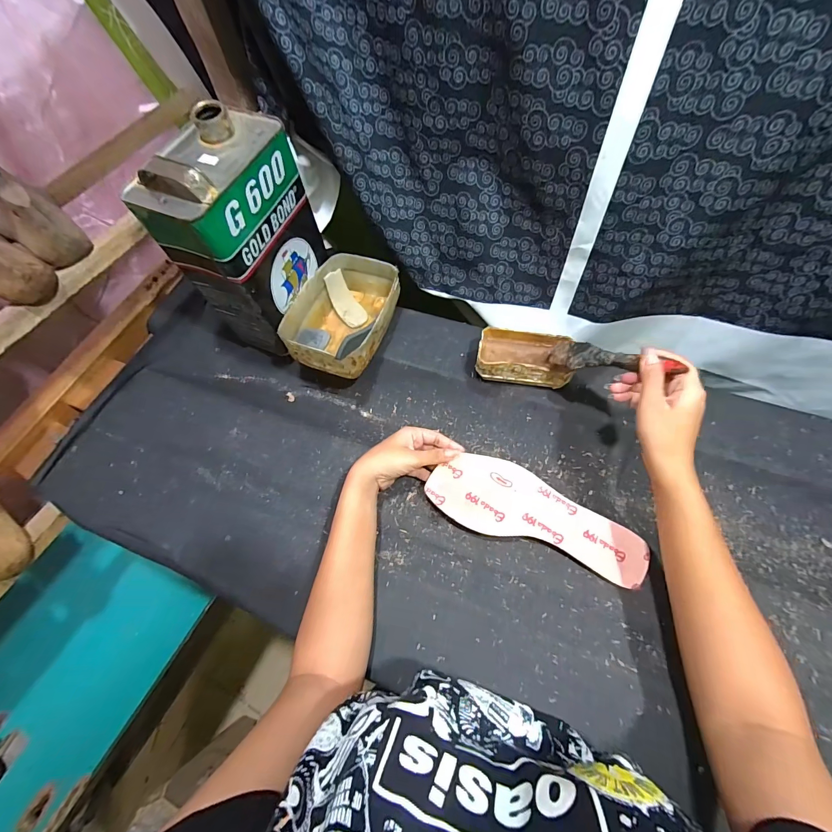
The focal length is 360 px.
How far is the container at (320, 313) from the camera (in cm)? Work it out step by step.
Opposite edges: (369, 258), (313, 369)
Actual span ≈ 18.3 cm
Apparent span = √((369 − 313)² + (369 − 258)²) = 124 px
Depth = focal length × actual span / apparent span = 360 × 18.3 / 124 = 53.1 cm
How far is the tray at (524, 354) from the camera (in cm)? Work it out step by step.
Opposite edges: (476, 359), (574, 372)
Actual span ≈ 13.7 cm
Apparent span = √((574 − 476)² + (372 − 359)²) = 99 px
Depth = focal length × actual span / apparent span = 360 × 13.7 / 99 = 49.8 cm
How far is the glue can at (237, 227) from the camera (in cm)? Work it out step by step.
Opposite edges: (136, 174), (286, 350)
Actual span ≈ 30.0 cm
Apparent span = √((286 − 136)² + (350 − 174)²) = 231 px
Depth = focal length × actual span / apparent span = 360 × 30.0 / 231 = 46.8 cm
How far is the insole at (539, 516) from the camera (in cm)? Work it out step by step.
Opposite edges: (429, 475), (650, 557)
Actual span ≈ 26.5 cm
Apparent span = √((650 − 429)² + (557 − 475)²) = 236 px
Depth = focal length × actual span / apparent span = 360 × 26.5 / 236 = 40.4 cm
